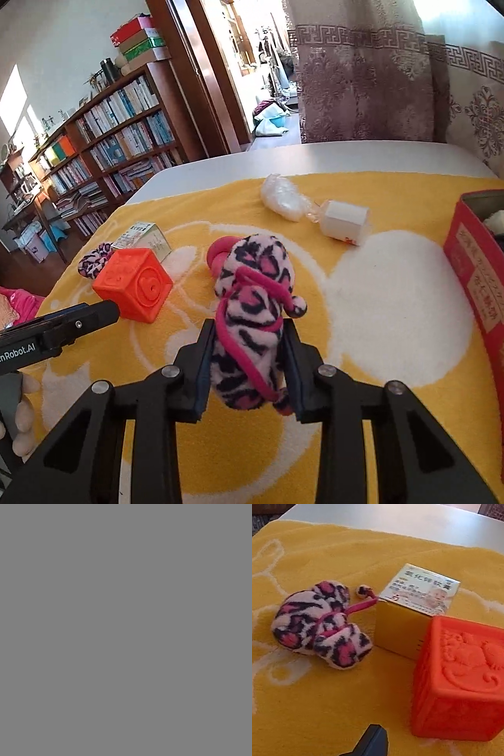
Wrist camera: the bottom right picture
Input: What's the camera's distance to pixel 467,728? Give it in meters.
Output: 0.131 meters
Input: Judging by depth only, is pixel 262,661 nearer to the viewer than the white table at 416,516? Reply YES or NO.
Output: YES
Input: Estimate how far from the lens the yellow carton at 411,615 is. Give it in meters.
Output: 0.162 meters
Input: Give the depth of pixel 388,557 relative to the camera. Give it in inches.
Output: 10.9 inches
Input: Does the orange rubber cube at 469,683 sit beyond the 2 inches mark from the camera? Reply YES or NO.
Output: YES
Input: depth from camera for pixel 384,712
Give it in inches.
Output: 6.2 inches
